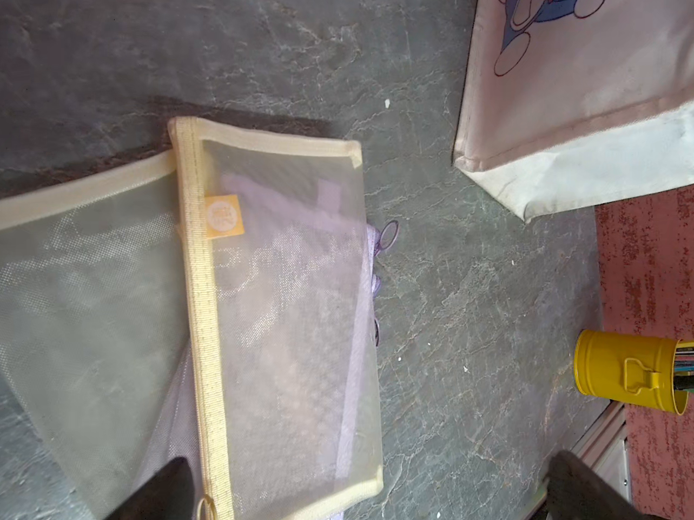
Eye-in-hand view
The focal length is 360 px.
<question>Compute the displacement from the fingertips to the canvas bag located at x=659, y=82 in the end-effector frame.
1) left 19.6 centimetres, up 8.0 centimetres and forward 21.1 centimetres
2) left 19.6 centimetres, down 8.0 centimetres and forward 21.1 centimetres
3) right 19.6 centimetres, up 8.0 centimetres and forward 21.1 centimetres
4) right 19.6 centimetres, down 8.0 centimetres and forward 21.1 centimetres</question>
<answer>3) right 19.6 centimetres, up 8.0 centimetres and forward 21.1 centimetres</answer>
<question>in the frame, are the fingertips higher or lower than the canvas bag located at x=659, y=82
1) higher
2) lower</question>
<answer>2) lower</answer>
